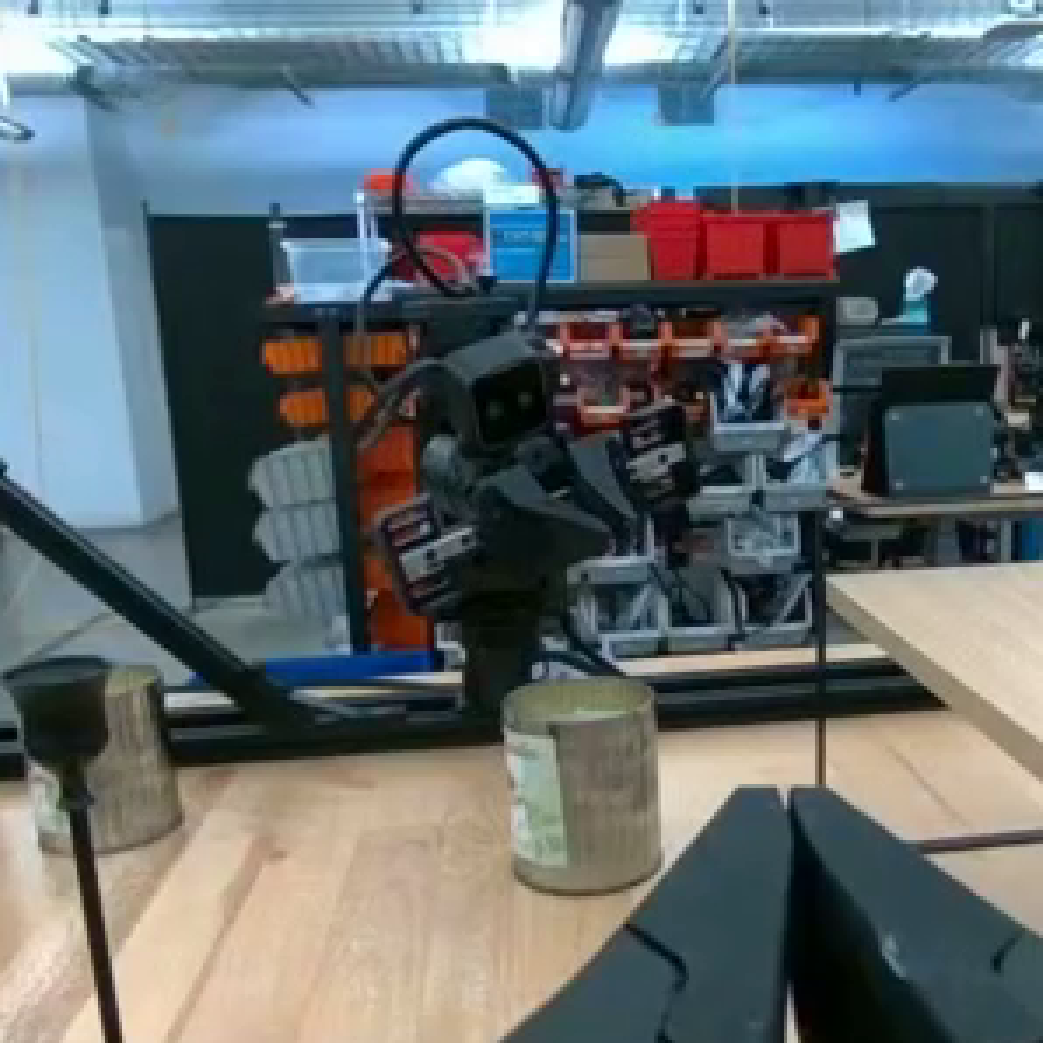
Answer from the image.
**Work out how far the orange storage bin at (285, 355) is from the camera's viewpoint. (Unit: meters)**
2.956

